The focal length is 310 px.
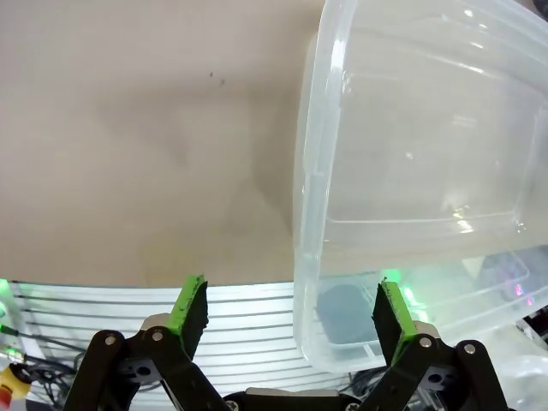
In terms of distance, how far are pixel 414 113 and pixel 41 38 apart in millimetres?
270

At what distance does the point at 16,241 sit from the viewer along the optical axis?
193mm

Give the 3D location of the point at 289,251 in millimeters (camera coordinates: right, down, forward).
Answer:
(12, 32, 239)

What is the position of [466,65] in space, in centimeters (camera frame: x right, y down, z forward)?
(15.5, -11.7, 19.7)

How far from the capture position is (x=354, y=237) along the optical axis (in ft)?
0.80

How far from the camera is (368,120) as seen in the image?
204mm

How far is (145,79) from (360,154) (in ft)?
0.51

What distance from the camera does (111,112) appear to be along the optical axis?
173mm

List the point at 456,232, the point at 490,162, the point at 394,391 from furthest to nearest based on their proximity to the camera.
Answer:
the point at 456,232
the point at 490,162
the point at 394,391

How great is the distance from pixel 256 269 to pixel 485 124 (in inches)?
9.26

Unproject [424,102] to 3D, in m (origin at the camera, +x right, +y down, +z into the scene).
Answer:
(0.113, -0.081, 0.206)

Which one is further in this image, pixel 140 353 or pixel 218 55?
pixel 218 55

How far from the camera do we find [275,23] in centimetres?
16.8

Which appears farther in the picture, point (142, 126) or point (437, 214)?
point (437, 214)

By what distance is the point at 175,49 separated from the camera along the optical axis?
164mm

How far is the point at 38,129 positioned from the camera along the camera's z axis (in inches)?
6.49

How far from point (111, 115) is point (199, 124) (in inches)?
2.32

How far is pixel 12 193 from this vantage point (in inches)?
6.96

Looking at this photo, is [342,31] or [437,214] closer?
[342,31]

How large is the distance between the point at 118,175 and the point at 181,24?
106 millimetres

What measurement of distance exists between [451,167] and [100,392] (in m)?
0.28

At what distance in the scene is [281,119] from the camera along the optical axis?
0.641ft

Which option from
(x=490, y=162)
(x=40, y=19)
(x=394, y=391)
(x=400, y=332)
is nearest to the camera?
(x=394, y=391)
